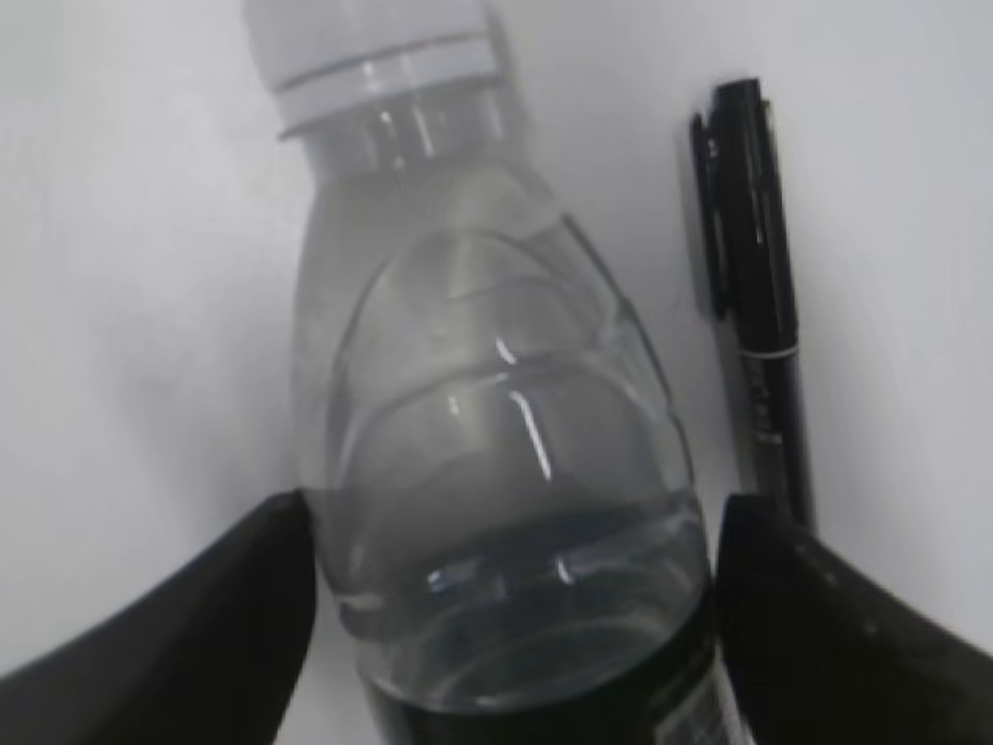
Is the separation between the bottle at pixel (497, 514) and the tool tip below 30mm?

Yes.

